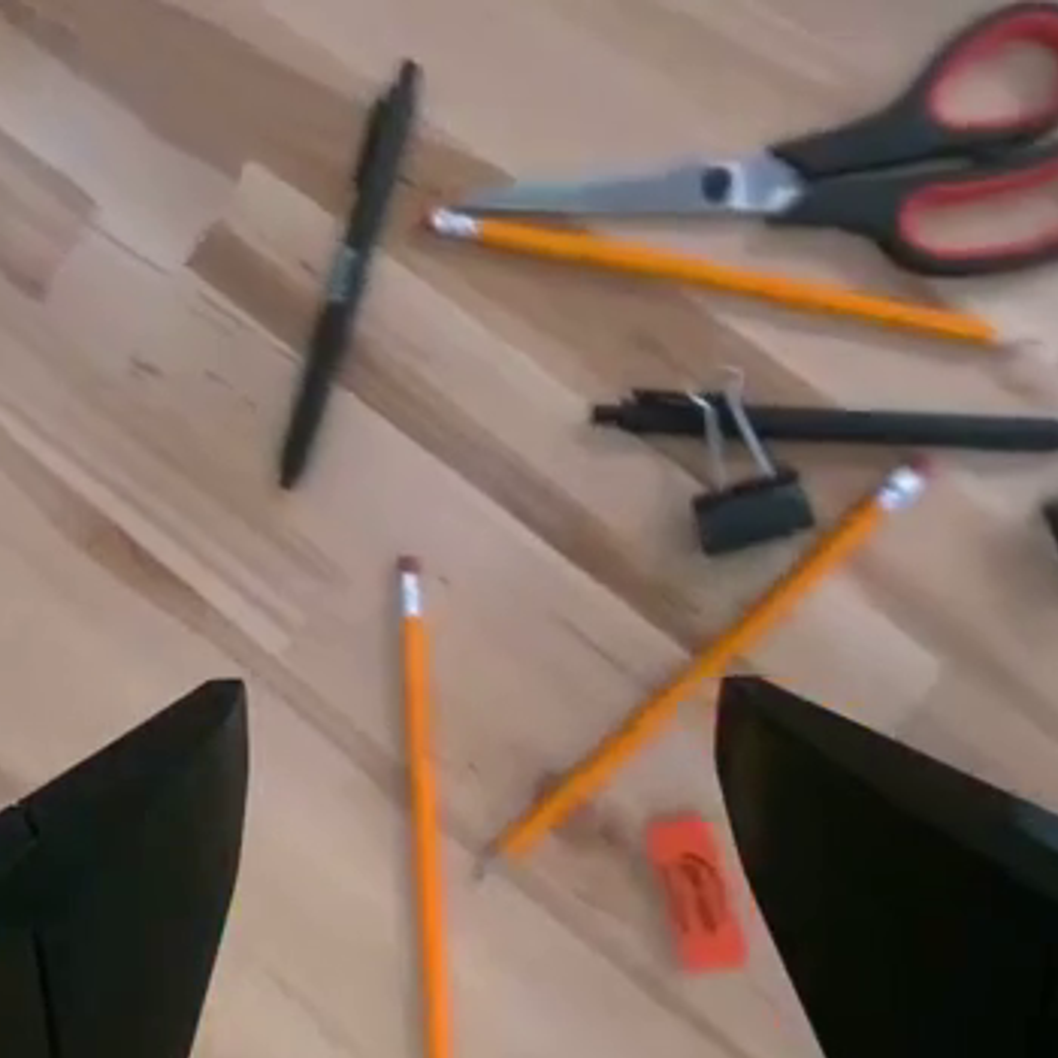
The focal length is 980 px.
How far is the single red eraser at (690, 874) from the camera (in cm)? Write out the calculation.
Actual size ≈ 5.2 cm
Opposite edges: (672, 814), (720, 973)
Apparent size = √((720 − 672)² + (973 − 814)²) = 166 px
Distance from the camera = focal length × actual size ÷ apparent size = 980 × 5.2 ÷ 166 = 30.7 cm
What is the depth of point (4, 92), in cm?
35.5
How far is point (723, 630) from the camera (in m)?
0.303
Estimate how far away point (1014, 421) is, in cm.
28.2
